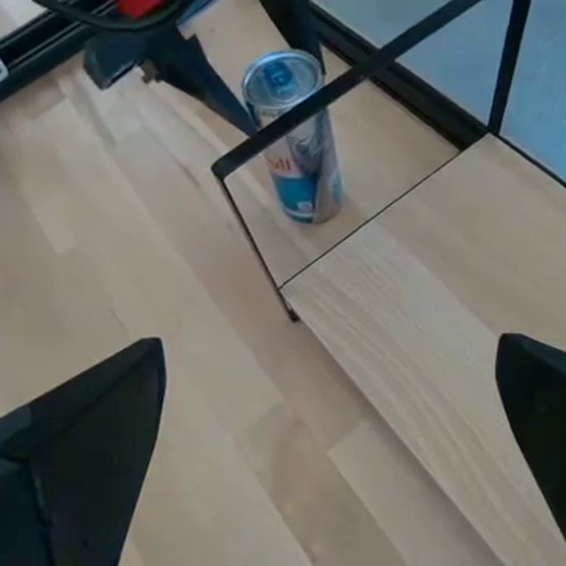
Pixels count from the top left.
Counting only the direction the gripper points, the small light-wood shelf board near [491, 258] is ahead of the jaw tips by 8.7 inches.
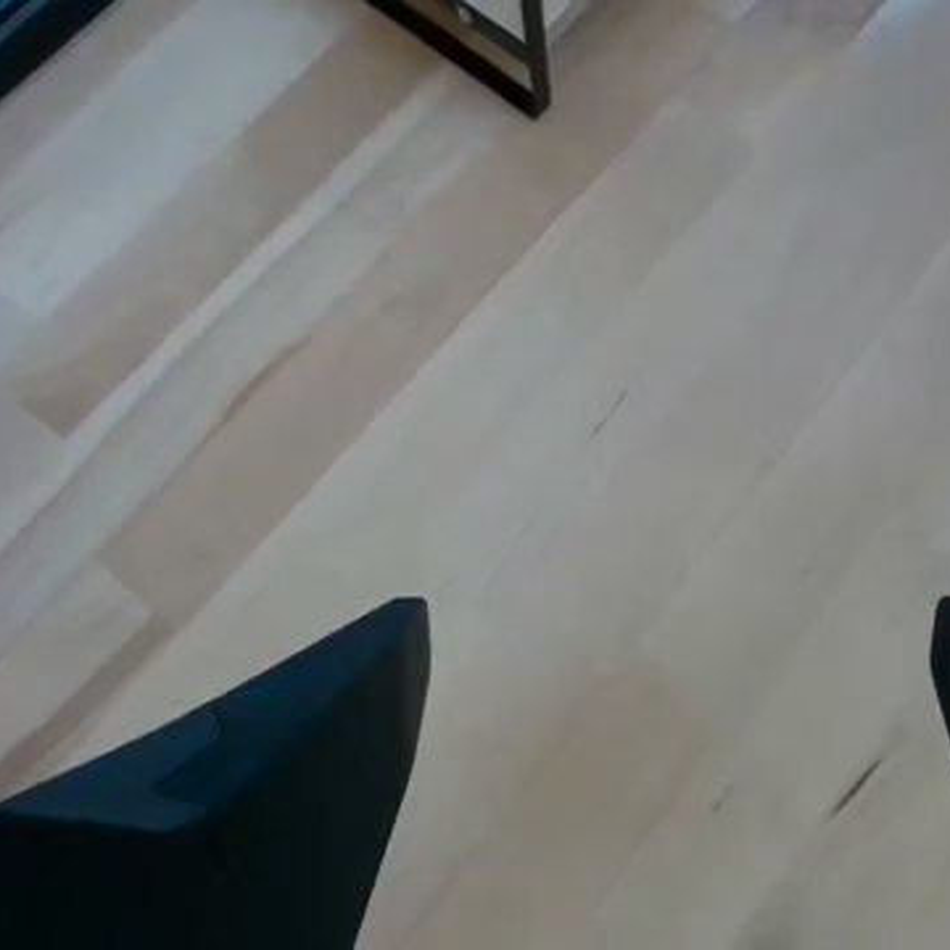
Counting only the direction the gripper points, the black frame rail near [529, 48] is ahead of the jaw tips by 11.4 inches.
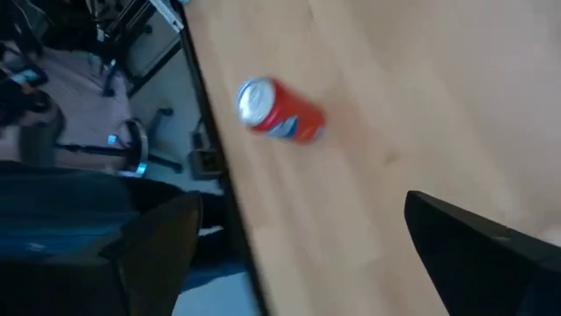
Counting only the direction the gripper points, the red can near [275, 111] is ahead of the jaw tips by 7.9 inches.
